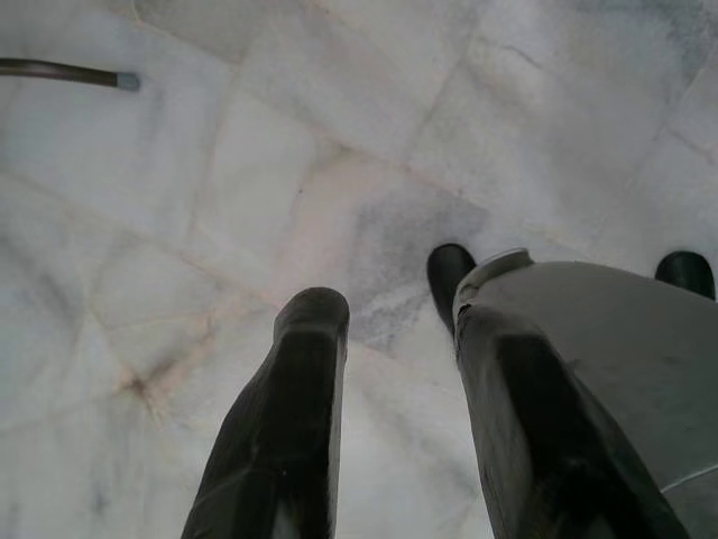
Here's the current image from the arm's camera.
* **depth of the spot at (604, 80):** 0.595 meters
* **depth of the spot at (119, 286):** 0.712 meters
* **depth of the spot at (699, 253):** 0.600 meters
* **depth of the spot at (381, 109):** 0.629 meters
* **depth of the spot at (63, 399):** 0.747 meters
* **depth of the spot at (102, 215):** 0.704 meters
